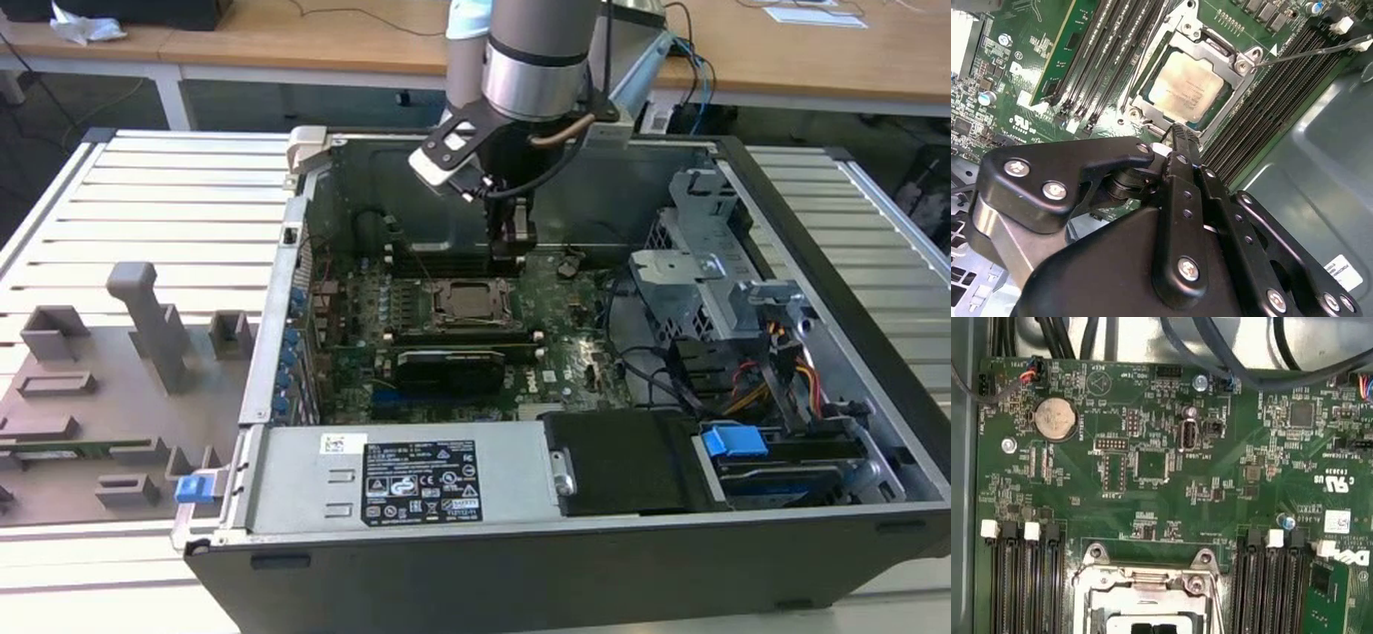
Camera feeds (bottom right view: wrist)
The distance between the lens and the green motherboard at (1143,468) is 20.6 cm.
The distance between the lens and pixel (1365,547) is 21.5 cm.
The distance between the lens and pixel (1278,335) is 21.3 cm.
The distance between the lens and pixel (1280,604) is 21.0 cm.
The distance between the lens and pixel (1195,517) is 20.9 cm.
